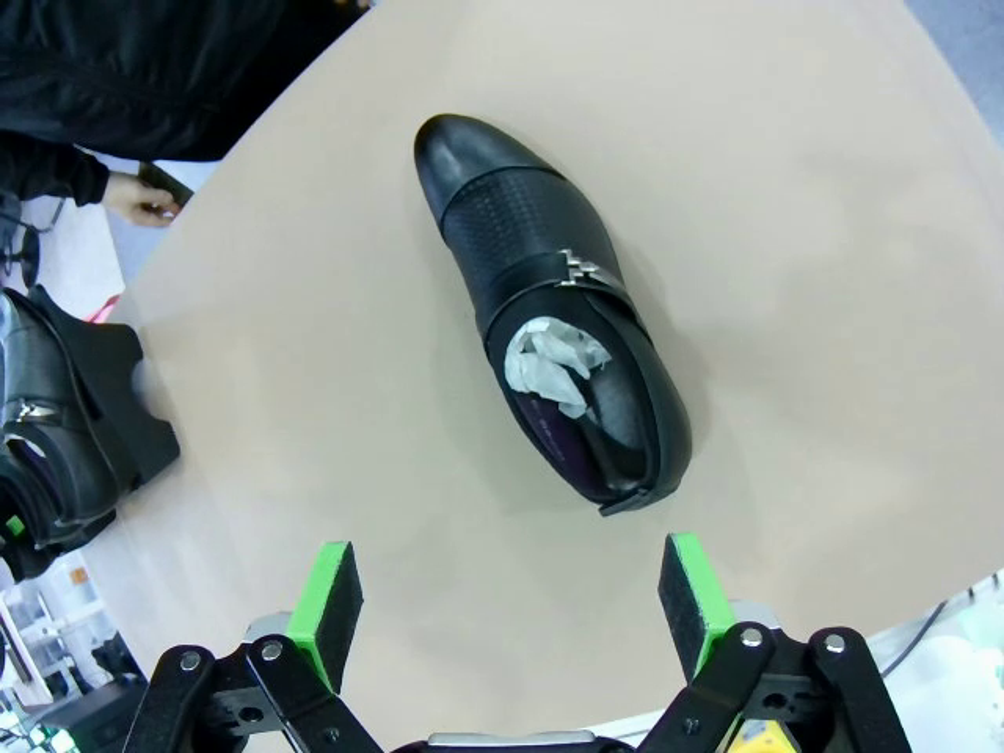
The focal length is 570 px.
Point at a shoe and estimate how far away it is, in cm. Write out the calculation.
Location: (581, 372)
Endpoints: (481, 336), (622, 275)
Span in the image = √((622 - 481)² + (336 - 275)²) = 154 px
Real span ≈ 8.1 cm
Distance = focal length · real span / span in the image = 570 · 8.1 / 154 = 30.0 cm
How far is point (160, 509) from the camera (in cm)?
58.9
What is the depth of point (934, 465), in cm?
28.5
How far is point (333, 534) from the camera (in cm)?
47.8
